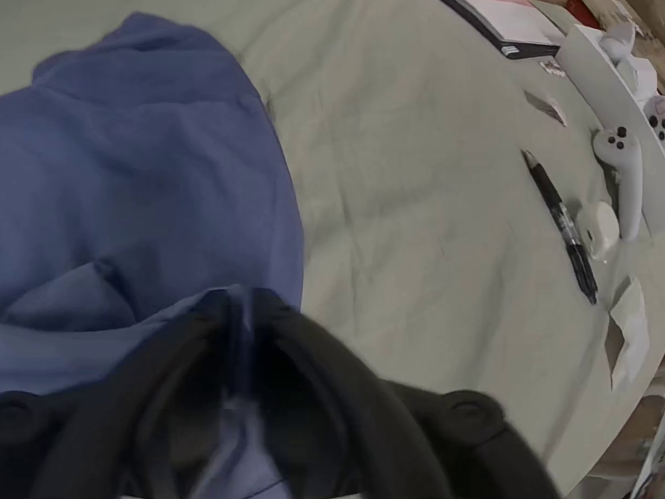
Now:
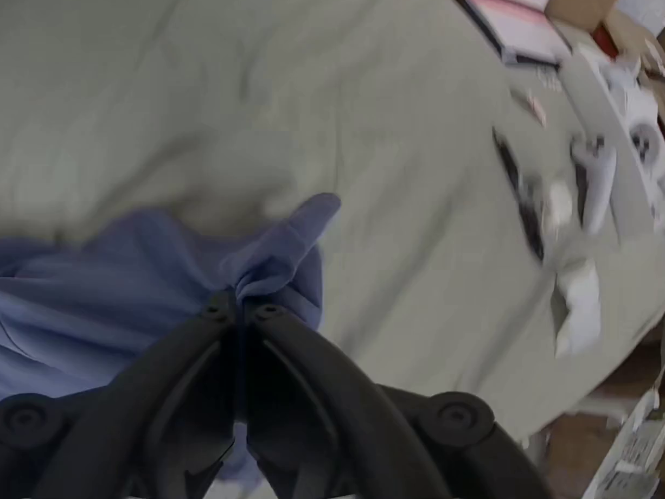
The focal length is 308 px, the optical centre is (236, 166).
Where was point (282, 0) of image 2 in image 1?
[230, 22]
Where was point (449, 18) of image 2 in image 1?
[436, 15]
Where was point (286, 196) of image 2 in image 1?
hidden
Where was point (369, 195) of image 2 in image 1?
[401, 294]
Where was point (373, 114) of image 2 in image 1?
[384, 167]
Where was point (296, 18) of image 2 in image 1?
[253, 43]
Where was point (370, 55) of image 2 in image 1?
[360, 80]
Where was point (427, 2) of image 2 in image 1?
[405, 0]
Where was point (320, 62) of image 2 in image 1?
[296, 101]
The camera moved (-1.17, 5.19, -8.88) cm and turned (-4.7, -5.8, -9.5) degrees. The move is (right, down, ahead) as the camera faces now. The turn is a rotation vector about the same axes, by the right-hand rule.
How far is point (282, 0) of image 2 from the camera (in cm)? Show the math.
Match in image 1: (230, 22)
Lens distortion: too large to triangulate
Estimated depth ≈ 35.8 cm
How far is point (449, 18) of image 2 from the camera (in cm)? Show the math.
Match in image 1: (436, 15)
Lens distortion: too large to triangulate
Estimated depth ≈ 33.2 cm
